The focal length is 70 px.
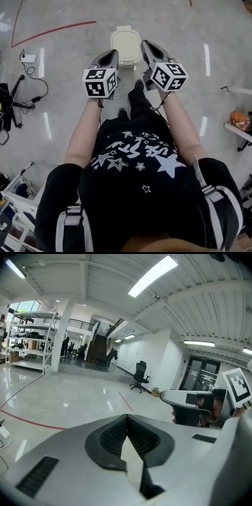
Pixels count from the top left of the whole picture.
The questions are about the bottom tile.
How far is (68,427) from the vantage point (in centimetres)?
69.3

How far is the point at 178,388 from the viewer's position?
3968 millimetres

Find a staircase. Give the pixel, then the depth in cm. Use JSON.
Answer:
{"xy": [98, 347], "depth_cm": 557.4}

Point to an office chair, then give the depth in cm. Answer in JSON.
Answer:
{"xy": [140, 378], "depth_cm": 281.6}

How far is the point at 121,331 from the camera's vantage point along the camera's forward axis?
3.904 m

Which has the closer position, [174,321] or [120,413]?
[120,413]

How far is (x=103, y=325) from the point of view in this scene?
22.348 ft

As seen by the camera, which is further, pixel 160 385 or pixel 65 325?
pixel 160 385

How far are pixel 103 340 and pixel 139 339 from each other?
12.429ft

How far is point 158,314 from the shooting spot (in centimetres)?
187.2

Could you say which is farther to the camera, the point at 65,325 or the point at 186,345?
the point at 186,345

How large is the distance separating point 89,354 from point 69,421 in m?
4.045

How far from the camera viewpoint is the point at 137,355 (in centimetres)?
401.4

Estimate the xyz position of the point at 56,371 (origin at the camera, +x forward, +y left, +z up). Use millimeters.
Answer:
(2067, 2464, 304)

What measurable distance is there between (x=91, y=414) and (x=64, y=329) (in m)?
2.781

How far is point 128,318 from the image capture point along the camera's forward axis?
238.9cm

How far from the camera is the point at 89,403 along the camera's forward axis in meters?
1.288

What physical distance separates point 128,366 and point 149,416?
143.05 inches

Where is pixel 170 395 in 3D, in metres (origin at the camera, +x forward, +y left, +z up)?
(0.142, -0.093, -0.032)
